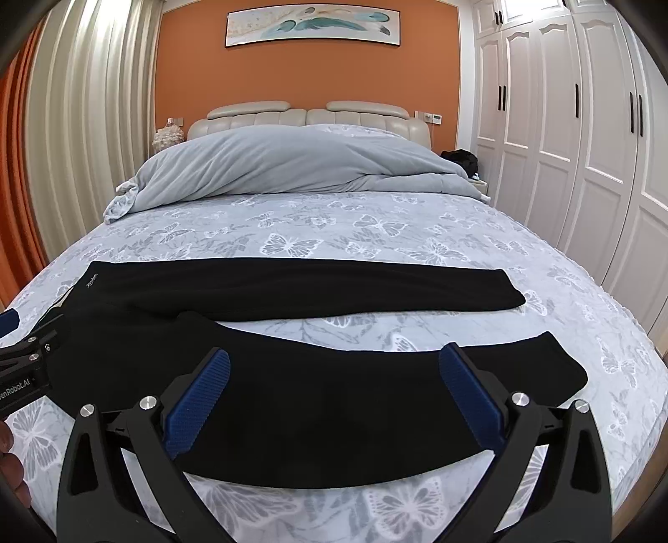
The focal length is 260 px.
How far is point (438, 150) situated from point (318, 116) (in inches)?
43.10

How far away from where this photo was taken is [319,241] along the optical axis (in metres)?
0.56

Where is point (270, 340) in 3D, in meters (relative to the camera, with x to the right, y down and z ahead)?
(-0.074, 0.082, 0.294)

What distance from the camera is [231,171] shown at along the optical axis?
83.2 centimetres

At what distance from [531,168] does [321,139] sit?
4.647ft

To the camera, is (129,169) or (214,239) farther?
(129,169)

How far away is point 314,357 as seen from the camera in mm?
275

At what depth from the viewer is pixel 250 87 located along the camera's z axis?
5.187 feet

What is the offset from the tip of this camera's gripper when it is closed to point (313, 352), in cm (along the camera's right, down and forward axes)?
(-2.3, 5.6, 15.2)

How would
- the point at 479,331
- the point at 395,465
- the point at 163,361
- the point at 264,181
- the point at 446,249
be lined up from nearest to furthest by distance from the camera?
the point at 395,465, the point at 163,361, the point at 479,331, the point at 446,249, the point at 264,181

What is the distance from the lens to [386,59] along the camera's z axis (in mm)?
1517

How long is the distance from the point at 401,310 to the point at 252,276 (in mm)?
233

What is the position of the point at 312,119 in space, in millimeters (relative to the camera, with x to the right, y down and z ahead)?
(-140, -1074, 1585)

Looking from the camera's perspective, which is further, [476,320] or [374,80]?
[374,80]

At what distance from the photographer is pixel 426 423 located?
205 mm

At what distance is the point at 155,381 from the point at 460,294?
0.45 m

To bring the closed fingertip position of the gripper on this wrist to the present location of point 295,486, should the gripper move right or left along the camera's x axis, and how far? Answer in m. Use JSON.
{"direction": "left", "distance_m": 0.031}

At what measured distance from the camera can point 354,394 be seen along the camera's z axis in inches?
9.34

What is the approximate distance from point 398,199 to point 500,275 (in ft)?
1.93

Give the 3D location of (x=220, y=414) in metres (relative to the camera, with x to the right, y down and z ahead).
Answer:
(-0.109, 0.140, 0.205)

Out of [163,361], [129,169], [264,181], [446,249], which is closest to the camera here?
[163,361]

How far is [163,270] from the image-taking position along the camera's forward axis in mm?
405

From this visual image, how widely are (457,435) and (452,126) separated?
2384mm

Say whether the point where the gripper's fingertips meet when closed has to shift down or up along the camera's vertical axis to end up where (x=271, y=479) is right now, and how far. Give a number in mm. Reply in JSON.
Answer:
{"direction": "down", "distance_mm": 133}

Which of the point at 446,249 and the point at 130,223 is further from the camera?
the point at 130,223

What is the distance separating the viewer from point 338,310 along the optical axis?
35.2 cm

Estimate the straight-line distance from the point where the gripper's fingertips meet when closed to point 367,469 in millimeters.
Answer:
137
